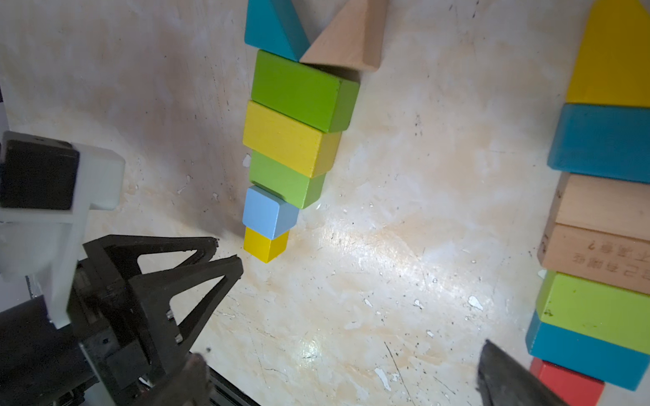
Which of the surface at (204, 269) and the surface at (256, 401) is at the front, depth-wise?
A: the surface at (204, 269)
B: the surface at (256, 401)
A

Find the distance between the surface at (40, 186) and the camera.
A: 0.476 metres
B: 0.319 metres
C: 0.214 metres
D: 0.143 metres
D

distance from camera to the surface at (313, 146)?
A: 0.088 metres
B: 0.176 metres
B

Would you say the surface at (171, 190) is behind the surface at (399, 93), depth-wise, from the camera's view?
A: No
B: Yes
B

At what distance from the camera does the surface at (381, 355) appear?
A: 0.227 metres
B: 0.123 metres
A

